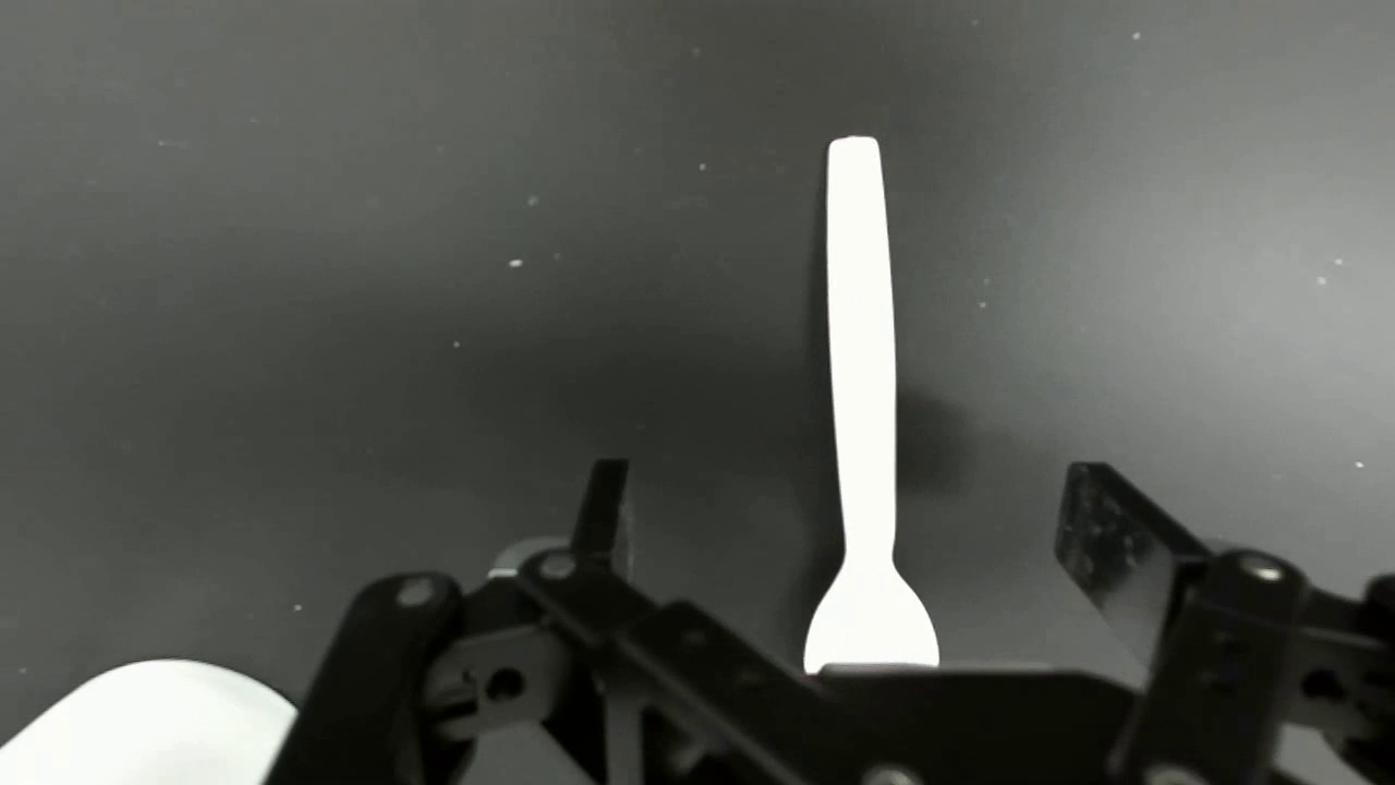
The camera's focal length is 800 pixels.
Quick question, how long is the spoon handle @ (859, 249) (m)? Approx. 0.09 meters
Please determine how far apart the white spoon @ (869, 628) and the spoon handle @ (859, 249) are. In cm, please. Approx. 9 centimeters
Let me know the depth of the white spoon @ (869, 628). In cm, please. Approx. 18 centimeters
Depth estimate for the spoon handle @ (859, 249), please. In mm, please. Approx. 165 millimeters
